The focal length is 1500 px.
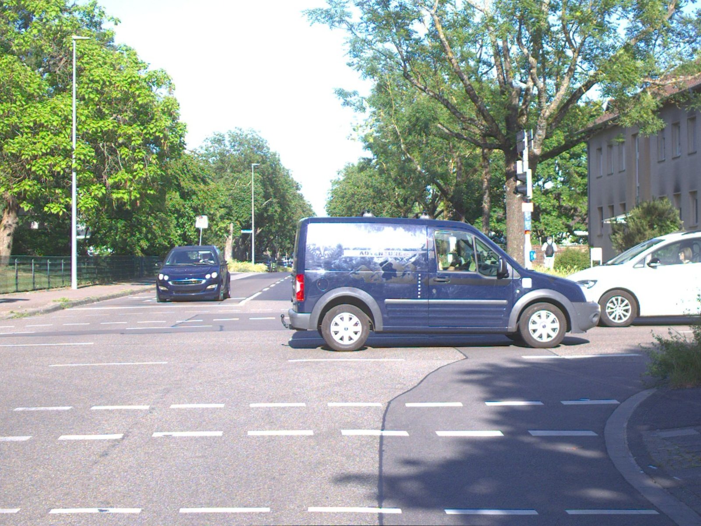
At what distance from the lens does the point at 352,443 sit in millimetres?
10920

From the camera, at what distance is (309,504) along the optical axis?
27.9 feet

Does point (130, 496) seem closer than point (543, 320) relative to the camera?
Yes

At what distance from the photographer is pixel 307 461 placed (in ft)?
32.9

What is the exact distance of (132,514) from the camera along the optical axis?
8.27 m

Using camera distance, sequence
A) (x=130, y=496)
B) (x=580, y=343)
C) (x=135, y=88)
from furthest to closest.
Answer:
(x=135, y=88), (x=580, y=343), (x=130, y=496)

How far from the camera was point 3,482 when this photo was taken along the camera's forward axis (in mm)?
9450

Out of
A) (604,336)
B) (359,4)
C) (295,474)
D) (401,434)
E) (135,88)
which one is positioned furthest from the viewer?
(135,88)

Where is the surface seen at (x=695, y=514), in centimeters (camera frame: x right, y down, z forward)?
(192, 139, 835)

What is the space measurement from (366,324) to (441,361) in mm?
1815

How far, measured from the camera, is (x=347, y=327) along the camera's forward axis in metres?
19.9

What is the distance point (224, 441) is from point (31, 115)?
4114 cm

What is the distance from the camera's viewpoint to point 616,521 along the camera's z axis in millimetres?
8144

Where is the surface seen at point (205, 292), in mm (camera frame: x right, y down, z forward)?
(-3678, 735, 38103)

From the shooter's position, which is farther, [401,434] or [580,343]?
[580,343]

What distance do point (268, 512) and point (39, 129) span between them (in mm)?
43979

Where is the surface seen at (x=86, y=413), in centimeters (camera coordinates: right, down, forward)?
(-230, 130, 1310)

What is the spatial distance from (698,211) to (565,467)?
49167mm

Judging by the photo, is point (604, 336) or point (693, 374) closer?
point (693, 374)

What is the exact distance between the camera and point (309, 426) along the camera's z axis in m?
12.1

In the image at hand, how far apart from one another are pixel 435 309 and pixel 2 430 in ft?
29.6

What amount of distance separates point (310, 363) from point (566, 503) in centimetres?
983

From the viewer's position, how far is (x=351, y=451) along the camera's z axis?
1063 cm
